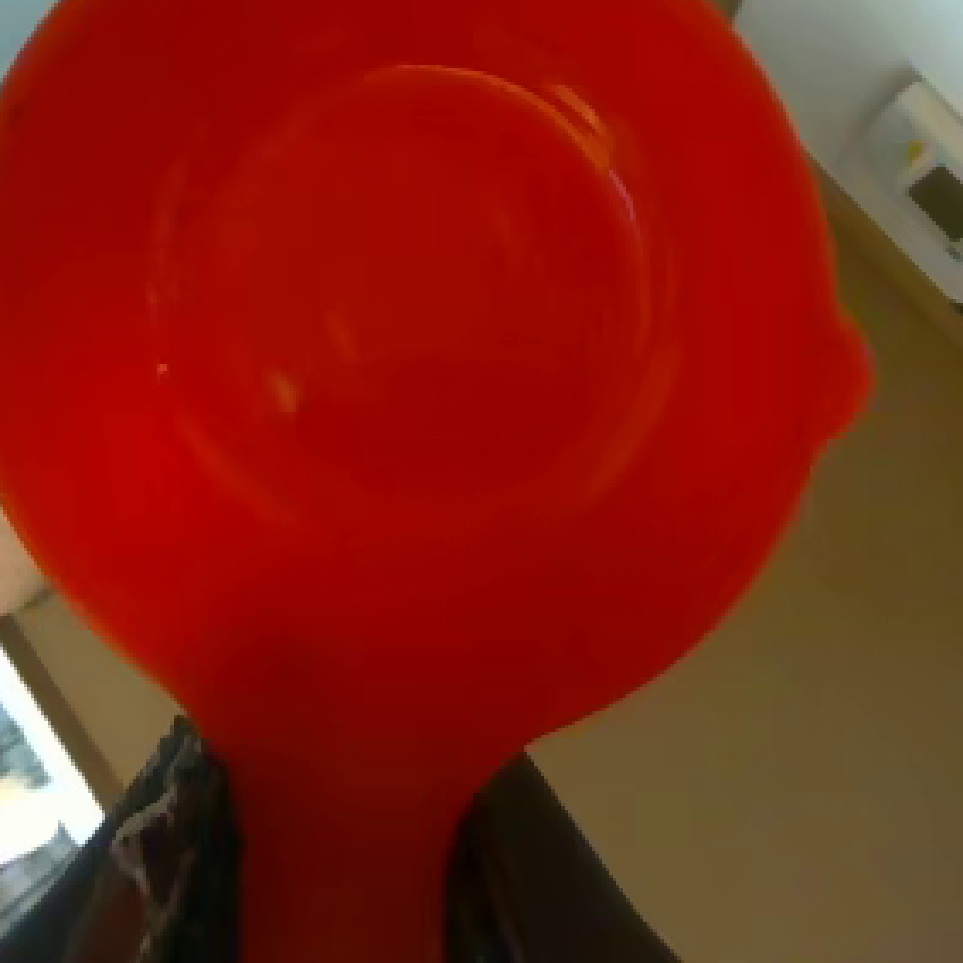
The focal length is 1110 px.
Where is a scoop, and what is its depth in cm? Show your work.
Position in the image: (399, 341)
Edge pixels: (50, 575), (815, 187)
Apparent span = sqrt((815 - 50)**2 + (575 - 187)**2) = 858 px
Physical span ~ 5.8 cm
Distance from the camera = focal length * physical span / apparent span = 1110 * 5.8 / 858 = 7.5 cm
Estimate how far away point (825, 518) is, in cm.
91.0
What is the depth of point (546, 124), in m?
0.080
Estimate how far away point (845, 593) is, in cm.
89.7
